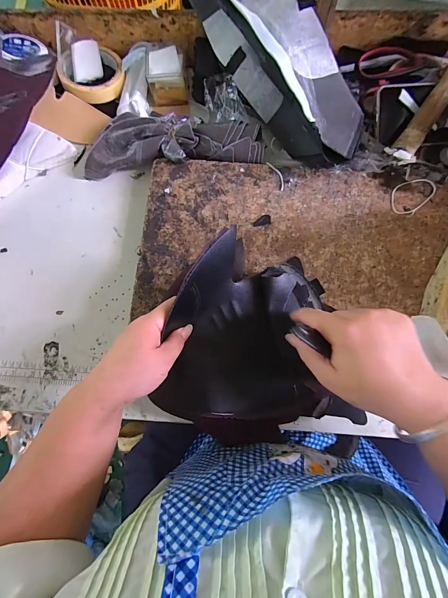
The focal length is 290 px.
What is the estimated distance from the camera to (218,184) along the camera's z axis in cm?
39.5

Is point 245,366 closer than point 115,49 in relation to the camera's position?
Yes

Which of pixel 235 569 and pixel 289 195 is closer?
pixel 235 569

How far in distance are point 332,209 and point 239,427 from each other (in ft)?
1.058

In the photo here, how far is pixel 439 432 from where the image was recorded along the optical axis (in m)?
0.211

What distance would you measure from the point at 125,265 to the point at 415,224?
0.389m

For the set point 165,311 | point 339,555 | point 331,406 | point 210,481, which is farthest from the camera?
point 331,406

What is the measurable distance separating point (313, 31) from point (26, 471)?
55.0 cm

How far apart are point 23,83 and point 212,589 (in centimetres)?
55.7

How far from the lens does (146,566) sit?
0.602 feet

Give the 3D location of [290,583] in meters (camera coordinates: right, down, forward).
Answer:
(0.037, 0.161, 0.165)

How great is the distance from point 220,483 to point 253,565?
6.3 cm

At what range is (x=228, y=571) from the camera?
0.175 meters

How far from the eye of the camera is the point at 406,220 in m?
0.379

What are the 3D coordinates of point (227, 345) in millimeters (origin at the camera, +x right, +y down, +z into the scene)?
(4, 54, 335)

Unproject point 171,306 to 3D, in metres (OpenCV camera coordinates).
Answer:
(-0.052, 0.008, 0.286)

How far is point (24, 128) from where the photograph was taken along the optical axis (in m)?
0.385

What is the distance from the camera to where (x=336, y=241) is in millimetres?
377

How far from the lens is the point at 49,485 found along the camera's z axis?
25.0 cm

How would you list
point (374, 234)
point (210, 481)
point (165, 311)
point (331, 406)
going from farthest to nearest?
point (374, 234) → point (331, 406) → point (165, 311) → point (210, 481)

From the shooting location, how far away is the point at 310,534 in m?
0.185

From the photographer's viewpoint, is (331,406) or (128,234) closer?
(331,406)

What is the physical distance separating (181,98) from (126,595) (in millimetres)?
544
